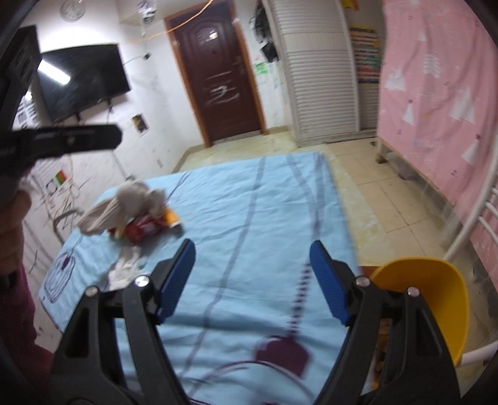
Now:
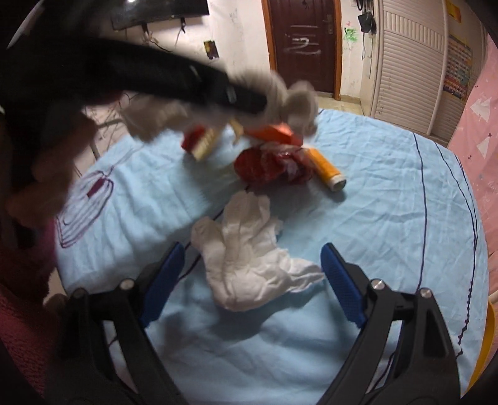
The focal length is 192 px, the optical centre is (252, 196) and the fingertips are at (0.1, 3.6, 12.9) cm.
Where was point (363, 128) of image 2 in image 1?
[215, 176]
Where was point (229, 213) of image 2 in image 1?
[119, 259]
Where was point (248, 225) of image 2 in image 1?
[128, 262]
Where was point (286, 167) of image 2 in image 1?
[145, 229]
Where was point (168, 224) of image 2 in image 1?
[101, 272]
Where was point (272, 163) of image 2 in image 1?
[138, 229]
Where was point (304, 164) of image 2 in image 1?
[158, 223]
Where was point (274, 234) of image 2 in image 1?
[136, 263]
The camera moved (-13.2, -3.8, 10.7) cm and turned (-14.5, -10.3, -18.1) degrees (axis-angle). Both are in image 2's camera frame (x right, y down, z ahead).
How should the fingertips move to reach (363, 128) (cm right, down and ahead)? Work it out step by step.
Match in image 1: (215, 176)
Lens distortion: too large to triangulate
Depth by eye ≈ 22.0 cm
Right of the camera ≈ 15.3 cm
Down from the camera ≈ -9.3 cm
From the fingertips = (right, down, depth) - fingertips = (15.3, -9.3, 22.0) - (0.1, 3.6, 12.9) = (15.2, -12.9, 9.1) cm
Between the fingers? no
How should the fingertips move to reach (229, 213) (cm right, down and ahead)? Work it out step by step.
Match in image 1: (119, 259)
Lens distortion: too large to triangulate
Depth by eye ≈ 13.2 cm
Right of the camera = (x - centre x) * depth / focal length = (229 - 252) * 13.2 / 192 = -1.6 cm
Down from the camera = (y - centre y) * depth / focal length = (213 - 196) * 13.2 / 192 = 1.2 cm
From the fingertips = (right, down, depth) - fingertips = (-1.6, 1.2, 13.2) - (0.1, 3.6, 12.9) = (-1.7, -2.4, 0.3) cm
Between the fingers? no
